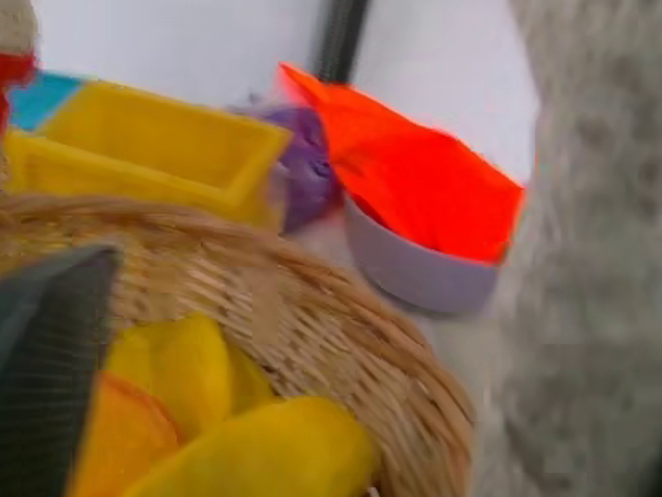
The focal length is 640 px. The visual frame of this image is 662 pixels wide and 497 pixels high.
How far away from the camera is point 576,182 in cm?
6.5

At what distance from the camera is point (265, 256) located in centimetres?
25.3

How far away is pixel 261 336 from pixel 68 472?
0.168 meters

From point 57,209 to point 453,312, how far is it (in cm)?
27.3

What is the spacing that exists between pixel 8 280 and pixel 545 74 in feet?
0.211

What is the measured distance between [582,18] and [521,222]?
0.068ft

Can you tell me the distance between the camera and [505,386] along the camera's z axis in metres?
0.069

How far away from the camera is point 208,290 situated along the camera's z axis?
25.6cm

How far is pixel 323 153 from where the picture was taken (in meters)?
0.481

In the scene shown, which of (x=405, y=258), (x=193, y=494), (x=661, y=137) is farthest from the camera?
(x=405, y=258)

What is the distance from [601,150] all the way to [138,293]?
0.719 ft

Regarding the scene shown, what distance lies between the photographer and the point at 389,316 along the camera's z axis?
0.230m

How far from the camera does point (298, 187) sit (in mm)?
463

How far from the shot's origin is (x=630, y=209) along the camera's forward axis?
6.6 centimetres

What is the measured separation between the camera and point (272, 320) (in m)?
0.248

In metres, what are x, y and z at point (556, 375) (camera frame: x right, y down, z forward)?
(0.023, 0.013, 0.067)

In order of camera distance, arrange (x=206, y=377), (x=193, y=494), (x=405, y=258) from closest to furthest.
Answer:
(x=193, y=494) → (x=206, y=377) → (x=405, y=258)

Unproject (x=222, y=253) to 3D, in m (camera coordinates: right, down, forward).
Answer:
(-0.044, 0.002, 0.257)

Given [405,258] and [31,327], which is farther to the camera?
[405,258]

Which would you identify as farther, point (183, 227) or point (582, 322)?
point (183, 227)

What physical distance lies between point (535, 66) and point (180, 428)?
171 mm

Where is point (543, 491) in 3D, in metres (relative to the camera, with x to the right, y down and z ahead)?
(0.022, 0.025, 0.068)

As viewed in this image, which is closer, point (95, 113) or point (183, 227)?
point (183, 227)
